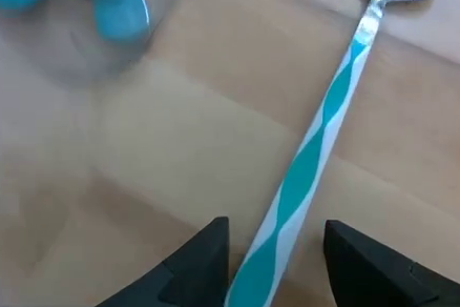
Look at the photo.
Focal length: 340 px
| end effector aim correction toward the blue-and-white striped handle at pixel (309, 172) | 0.8 centimeters to the right, then 1.9 centimeters up |
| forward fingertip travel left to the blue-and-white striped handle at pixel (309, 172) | 0.6 centimeters |
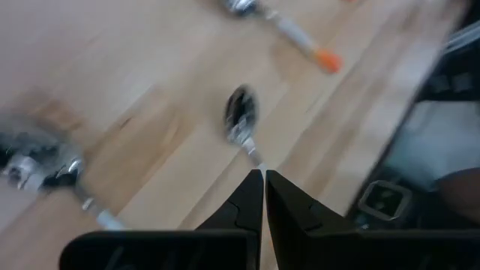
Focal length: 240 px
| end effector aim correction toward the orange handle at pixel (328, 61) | 7.9 centimeters to the right, then 4.4 centimeters up |
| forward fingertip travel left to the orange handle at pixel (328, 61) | 17.0 centimeters |
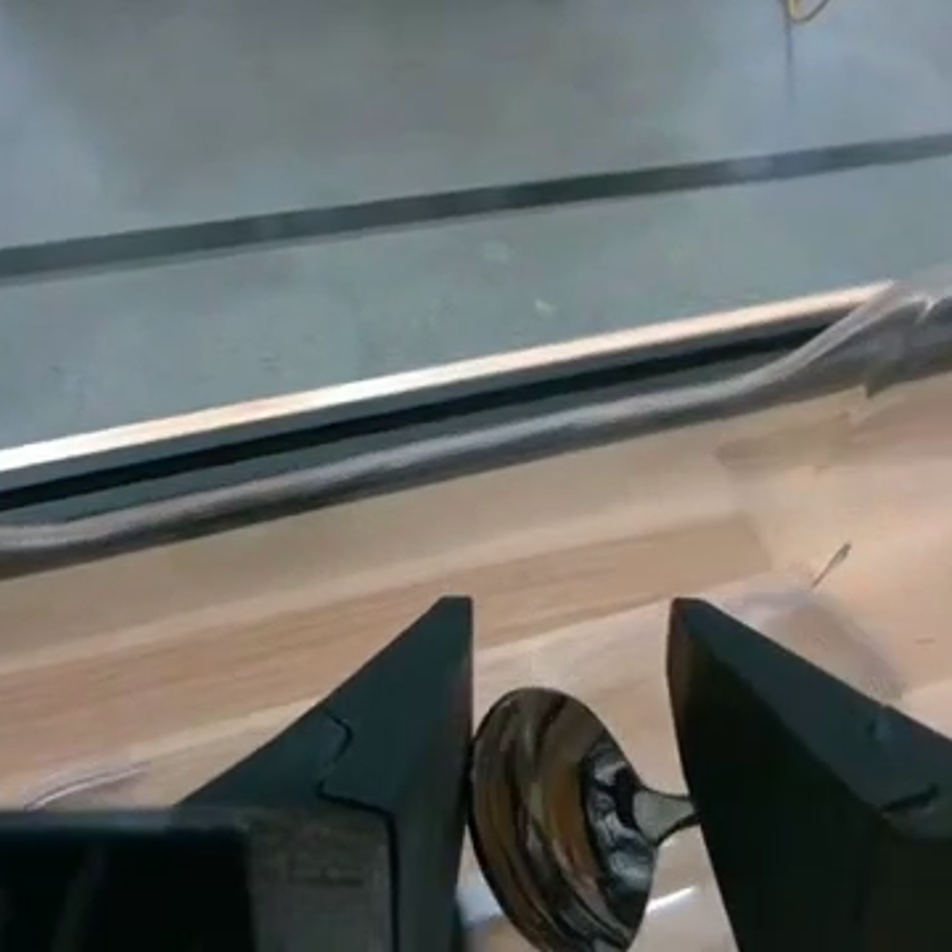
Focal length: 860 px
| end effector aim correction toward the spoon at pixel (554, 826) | 0.3 centimeters to the left, then 1.8 centimeters down |
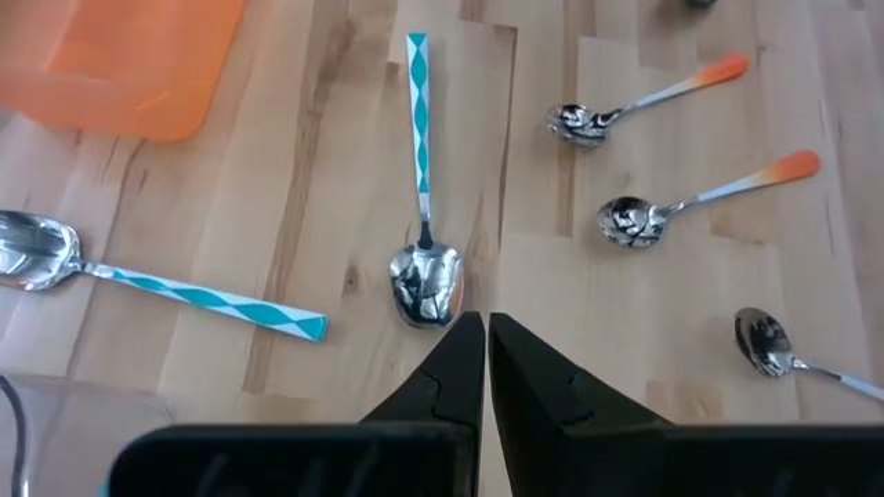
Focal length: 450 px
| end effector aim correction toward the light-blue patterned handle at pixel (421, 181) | 2.5 centimeters to the left, then 0.4 centimeters up |
